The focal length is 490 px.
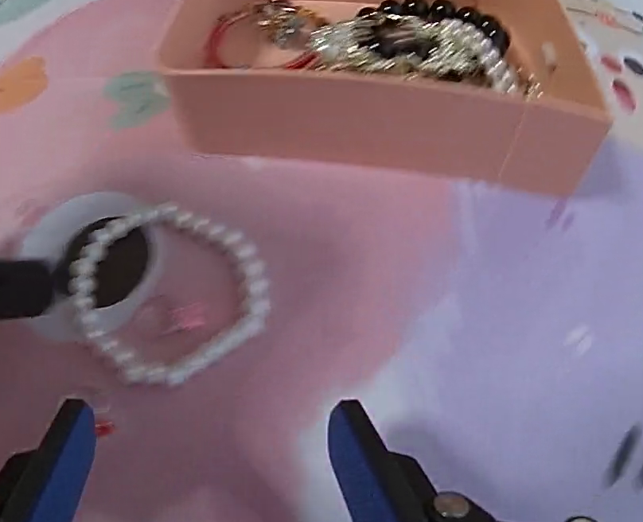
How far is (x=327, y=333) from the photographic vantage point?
164 millimetres

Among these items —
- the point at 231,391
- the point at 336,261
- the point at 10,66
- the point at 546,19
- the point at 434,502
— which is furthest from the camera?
the point at 10,66

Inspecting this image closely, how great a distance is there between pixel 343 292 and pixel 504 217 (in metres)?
0.07

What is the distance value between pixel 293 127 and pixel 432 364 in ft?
0.33

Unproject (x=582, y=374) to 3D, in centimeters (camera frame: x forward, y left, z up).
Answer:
(15.7, -9.7, -3.9)

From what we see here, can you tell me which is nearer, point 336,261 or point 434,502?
point 434,502

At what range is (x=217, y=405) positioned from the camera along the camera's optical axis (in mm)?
152

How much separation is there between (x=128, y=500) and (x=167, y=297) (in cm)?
7.4

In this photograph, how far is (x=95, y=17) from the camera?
26.7 cm

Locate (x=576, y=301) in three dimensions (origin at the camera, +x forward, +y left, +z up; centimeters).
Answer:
(17.0, -10.0, -1.4)

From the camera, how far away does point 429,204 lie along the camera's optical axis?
0.19 meters

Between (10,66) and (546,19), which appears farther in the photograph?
(10,66)

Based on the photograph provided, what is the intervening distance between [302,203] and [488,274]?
0.08m

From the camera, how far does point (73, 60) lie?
24.5 centimetres

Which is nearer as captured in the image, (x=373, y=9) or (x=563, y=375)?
(x=563, y=375)

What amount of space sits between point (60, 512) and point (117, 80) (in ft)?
0.73

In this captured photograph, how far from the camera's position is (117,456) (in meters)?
0.14

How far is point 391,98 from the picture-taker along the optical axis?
163 millimetres

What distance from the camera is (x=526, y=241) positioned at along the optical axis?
18.2 centimetres

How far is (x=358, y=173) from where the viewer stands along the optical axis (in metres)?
0.20

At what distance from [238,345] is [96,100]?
6.15 inches

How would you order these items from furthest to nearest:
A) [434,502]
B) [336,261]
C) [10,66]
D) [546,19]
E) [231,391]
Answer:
[10,66] > [546,19] > [336,261] > [231,391] > [434,502]

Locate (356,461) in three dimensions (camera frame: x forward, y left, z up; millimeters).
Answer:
(99, -9, -42)
